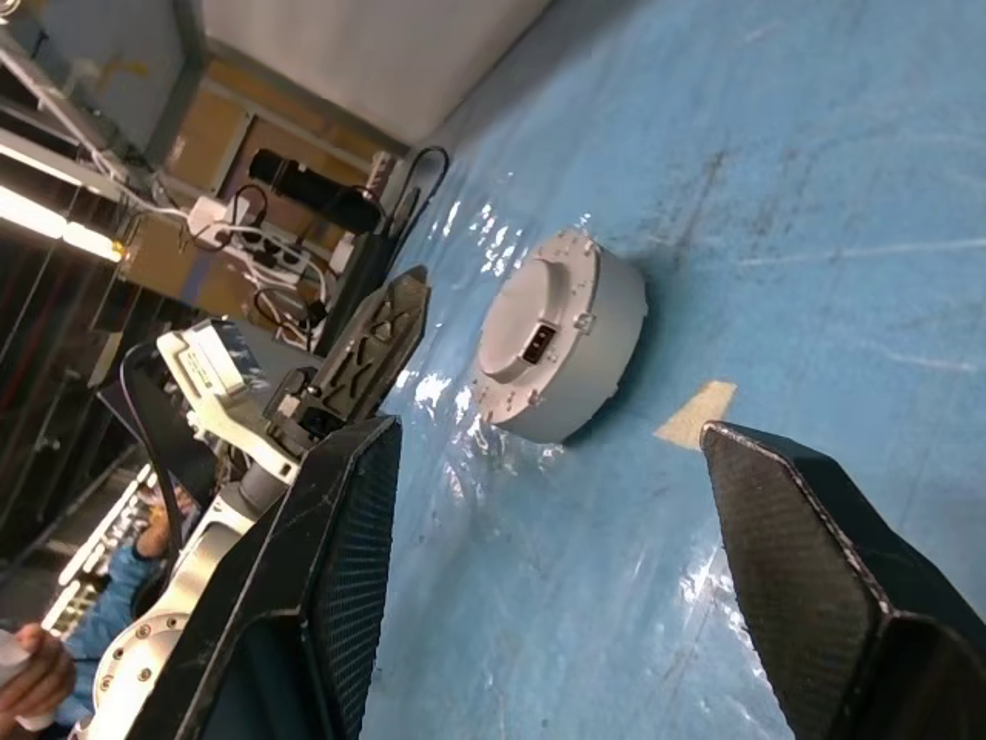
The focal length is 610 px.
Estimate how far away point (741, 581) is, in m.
0.09
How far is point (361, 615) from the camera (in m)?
0.07
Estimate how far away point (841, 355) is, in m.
0.16
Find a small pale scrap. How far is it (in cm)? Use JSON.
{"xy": [710, 404], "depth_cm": 20.2}
